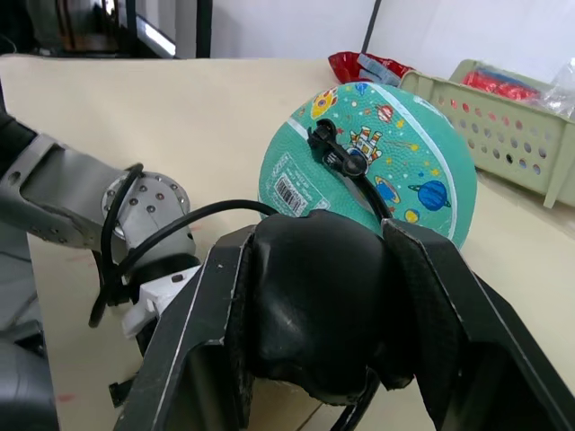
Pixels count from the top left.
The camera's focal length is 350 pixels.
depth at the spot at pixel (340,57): 78 centimeters
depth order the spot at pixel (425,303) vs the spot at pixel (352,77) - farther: The spot at pixel (352,77)
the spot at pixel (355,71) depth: 78 centimeters
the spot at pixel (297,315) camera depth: 7 centimeters
